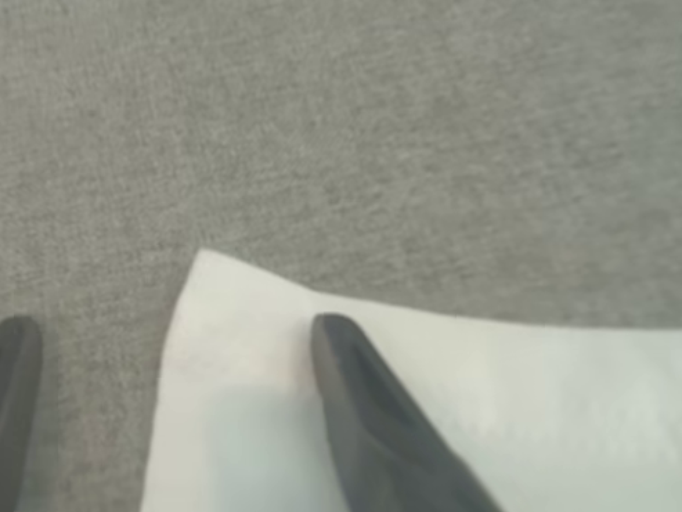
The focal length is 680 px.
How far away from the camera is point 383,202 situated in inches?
4.10

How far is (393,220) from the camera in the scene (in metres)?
0.103

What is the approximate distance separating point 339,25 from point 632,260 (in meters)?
0.059

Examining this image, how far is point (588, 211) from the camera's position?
0.347 ft

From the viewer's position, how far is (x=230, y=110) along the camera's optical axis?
10.9 centimetres

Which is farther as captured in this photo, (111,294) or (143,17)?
(143,17)

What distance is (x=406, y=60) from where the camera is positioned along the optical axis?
11.7 centimetres

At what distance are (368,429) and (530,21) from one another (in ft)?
0.253

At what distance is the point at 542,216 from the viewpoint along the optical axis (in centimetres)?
10.5

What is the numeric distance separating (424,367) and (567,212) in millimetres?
30

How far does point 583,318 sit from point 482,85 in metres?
0.040

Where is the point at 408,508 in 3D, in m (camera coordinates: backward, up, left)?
(-0.074, -0.027, -0.007)

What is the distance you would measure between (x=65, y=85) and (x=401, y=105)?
0.180 feet

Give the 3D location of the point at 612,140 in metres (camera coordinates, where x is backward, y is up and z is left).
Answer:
(-0.112, 0.017, -0.039)

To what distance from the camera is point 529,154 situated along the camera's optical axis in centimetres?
10.9

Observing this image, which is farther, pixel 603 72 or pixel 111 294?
pixel 603 72

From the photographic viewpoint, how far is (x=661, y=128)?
0.375ft

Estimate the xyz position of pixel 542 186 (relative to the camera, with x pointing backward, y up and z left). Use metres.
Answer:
(-0.107, 0.010, -0.028)

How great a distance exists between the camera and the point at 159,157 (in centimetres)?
10.4

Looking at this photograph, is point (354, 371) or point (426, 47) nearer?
point (354, 371)
